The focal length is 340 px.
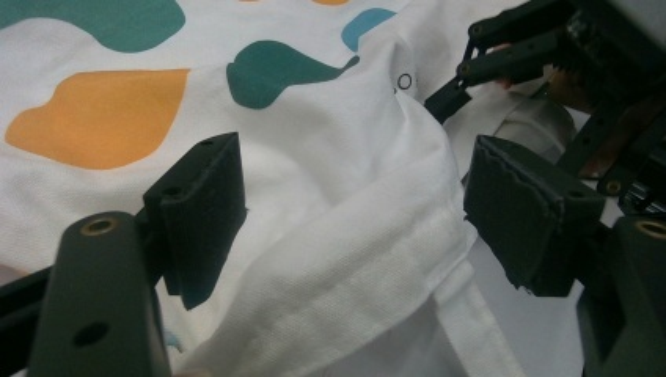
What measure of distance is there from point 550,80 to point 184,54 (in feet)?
0.767

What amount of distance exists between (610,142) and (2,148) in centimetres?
28.8

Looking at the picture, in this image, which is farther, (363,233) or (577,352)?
(577,352)

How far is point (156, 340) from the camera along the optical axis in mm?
52

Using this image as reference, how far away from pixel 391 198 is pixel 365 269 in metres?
0.028

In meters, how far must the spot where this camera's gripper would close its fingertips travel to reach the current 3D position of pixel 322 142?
0.047

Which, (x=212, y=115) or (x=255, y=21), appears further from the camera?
(x=255, y=21)

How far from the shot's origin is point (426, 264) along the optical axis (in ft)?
0.405

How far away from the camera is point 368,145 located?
14.6cm

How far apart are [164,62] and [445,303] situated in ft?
0.703

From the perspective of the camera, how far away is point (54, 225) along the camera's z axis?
0.123 metres

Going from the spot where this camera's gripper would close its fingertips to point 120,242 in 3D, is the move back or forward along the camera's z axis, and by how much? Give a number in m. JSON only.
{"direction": "back", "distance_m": 0.039}

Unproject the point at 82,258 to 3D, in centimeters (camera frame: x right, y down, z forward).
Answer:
(-4.8, 1.3, 6.4)

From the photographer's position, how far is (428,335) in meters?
0.173

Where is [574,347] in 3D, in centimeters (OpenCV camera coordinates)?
(12.8, 8.5, 18.0)

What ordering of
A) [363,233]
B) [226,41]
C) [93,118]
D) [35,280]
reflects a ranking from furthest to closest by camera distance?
[226,41]
[93,118]
[363,233]
[35,280]

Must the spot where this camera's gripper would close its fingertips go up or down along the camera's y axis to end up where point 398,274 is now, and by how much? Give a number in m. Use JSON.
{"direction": "down", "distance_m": 0.034}

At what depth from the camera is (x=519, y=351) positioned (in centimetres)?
17.5

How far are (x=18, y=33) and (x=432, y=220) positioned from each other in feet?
0.783

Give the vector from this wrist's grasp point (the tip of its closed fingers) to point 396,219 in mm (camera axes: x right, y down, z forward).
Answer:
(18, 15, 13)

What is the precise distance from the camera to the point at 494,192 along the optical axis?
95 millimetres

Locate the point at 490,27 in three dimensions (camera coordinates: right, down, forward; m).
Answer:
(0.094, -0.096, 0.202)

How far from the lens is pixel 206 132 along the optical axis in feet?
0.578

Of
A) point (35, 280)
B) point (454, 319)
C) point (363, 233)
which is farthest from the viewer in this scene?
point (454, 319)

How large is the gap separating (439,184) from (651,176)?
128mm

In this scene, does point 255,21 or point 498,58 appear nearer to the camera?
point 498,58

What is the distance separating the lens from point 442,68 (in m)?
0.249
